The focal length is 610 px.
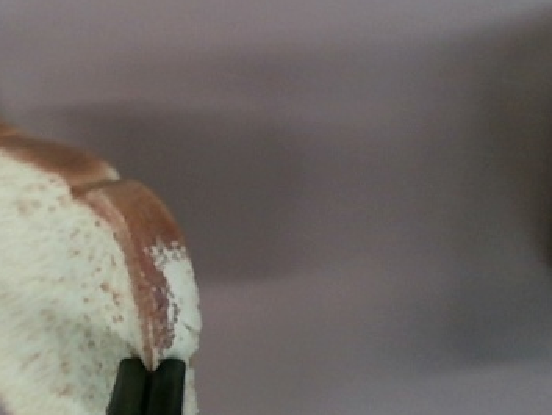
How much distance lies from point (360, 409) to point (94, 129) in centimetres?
30.7

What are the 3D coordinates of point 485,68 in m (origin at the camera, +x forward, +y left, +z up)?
(0.424, -0.140, 0.094)

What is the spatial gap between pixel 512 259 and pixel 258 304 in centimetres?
20.0

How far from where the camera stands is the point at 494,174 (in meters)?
0.457

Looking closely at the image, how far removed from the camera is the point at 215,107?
377 millimetres

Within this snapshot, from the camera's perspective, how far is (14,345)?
20.8cm

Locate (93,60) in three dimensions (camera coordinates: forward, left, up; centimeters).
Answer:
(34.5, 10.8, 8.7)

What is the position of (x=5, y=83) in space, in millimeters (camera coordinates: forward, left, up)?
(335, 159, 73)

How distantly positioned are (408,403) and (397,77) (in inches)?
10.50

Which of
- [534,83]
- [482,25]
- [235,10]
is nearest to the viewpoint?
[235,10]

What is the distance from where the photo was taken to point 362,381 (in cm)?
49.2

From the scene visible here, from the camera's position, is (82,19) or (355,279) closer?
(82,19)

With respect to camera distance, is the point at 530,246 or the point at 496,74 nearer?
the point at 496,74

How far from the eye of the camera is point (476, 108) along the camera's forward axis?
17.06 inches

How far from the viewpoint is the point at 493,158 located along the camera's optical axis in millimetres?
453

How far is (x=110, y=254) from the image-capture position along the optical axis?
0.520 feet

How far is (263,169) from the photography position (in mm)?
403

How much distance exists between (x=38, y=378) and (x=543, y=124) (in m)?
0.387

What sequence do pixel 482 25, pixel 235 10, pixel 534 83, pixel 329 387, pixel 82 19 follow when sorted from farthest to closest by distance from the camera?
pixel 329 387, pixel 534 83, pixel 482 25, pixel 235 10, pixel 82 19

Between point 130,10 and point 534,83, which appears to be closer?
point 130,10

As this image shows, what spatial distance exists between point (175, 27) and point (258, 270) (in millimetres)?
176

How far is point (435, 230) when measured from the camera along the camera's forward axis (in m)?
0.460

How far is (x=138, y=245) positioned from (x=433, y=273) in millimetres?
357
